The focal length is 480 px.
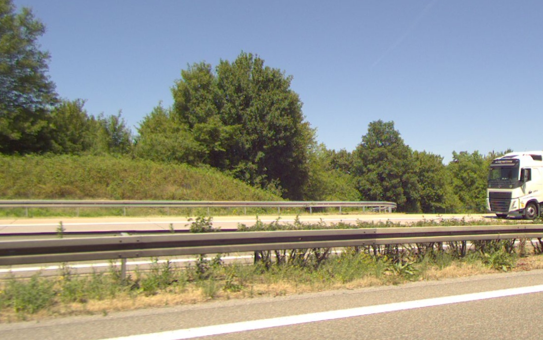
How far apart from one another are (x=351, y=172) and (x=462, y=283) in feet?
206

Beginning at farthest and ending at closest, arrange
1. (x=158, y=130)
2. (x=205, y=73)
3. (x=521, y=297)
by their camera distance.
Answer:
1. (x=158, y=130)
2. (x=205, y=73)
3. (x=521, y=297)

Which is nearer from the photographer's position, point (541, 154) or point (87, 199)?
point (87, 199)

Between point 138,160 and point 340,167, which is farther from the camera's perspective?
point 340,167

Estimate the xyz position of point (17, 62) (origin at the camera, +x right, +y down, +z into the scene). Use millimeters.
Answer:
(-14583, -6012, 31511)

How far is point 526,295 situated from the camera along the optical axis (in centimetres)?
605

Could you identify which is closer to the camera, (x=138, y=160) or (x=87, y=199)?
(x=87, y=199)

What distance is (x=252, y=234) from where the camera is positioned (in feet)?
25.7

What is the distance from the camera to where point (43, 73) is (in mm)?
34971

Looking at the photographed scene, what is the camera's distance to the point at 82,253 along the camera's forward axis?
6.89 meters

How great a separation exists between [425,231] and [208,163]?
2938 cm

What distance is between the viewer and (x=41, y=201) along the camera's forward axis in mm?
23592

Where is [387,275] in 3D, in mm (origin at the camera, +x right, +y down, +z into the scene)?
(1883, 1649, 7667)

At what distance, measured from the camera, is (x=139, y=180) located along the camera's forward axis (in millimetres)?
30645

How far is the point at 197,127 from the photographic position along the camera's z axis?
38.3 meters

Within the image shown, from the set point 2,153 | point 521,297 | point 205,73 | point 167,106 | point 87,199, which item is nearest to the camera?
point 521,297

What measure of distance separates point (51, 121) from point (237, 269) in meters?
32.7

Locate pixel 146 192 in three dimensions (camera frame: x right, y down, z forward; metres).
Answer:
(-7.20, 1.30, 30.13)

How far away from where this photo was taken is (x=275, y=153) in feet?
131

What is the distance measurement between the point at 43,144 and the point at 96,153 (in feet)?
9.75

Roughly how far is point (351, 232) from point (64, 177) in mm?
23955

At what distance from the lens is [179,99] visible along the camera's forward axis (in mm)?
41317

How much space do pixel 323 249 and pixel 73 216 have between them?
15674mm
